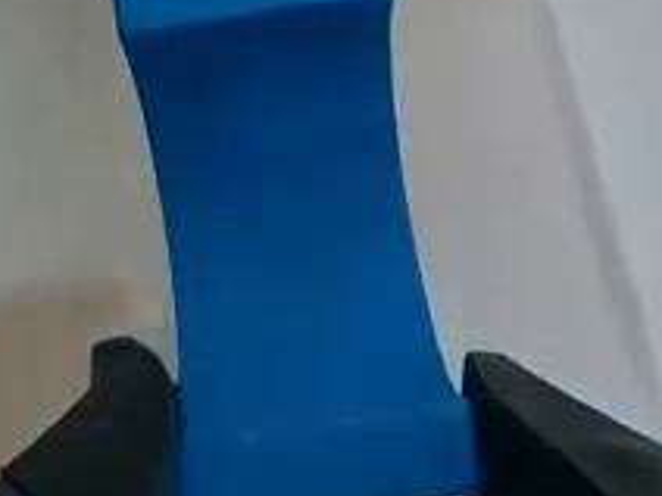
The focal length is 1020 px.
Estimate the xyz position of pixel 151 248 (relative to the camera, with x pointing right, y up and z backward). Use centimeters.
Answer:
(-3.7, 0.0, -20.6)

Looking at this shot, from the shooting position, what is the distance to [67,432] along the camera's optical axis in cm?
8.3

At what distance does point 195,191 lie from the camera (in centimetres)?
10.7

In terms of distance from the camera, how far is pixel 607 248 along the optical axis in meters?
0.198

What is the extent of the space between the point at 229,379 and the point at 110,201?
11.9 centimetres

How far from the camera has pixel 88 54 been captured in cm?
23.0

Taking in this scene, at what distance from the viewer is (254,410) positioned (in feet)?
0.327

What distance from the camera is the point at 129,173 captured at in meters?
0.214

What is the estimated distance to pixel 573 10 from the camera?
0.223m

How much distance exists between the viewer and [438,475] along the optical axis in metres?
0.099

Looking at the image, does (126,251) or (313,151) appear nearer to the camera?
(313,151)

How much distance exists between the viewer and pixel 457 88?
217mm

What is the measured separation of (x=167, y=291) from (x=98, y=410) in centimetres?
11.4

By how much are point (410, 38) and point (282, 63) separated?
12.2cm

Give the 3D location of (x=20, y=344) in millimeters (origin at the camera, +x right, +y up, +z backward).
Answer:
(-62, -19, -198)

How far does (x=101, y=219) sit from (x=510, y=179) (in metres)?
0.084

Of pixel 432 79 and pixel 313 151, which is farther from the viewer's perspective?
pixel 432 79

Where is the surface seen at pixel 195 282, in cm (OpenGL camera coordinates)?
(-1.4, -0.4, -10.4)

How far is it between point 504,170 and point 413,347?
0.359ft

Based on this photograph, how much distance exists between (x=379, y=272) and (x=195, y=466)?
2.7 centimetres
